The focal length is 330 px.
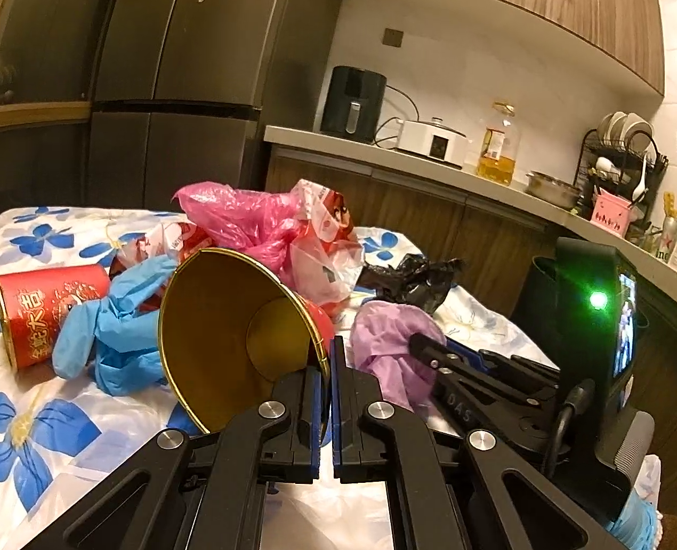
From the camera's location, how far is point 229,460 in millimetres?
62

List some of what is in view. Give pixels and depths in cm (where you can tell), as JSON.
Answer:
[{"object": "fridge", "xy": [203, 62], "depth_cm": 72.4}, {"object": "red cup", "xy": [246, 333], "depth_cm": 16.1}, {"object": "flowered tablecloth", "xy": [11, 408]}]

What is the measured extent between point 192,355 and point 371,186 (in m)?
0.87

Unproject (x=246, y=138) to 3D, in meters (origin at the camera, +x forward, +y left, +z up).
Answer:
(0.813, 0.251, 0.376)

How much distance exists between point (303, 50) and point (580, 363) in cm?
120.5

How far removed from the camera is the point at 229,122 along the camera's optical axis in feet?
2.59

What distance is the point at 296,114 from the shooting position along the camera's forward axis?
1.11 meters

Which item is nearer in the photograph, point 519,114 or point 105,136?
point 105,136

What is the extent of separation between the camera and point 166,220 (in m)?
0.42

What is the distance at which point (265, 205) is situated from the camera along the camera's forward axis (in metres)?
0.25

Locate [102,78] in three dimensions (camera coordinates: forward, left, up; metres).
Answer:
(0.777, 0.848, 0.709)

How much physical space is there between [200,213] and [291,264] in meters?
0.08

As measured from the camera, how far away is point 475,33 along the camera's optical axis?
43.16 inches

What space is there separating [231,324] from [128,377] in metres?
0.07

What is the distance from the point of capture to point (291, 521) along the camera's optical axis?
0.394ft

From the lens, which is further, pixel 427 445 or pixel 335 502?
pixel 335 502

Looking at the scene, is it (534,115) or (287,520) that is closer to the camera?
(287,520)

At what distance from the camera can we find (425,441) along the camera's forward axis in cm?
7.0
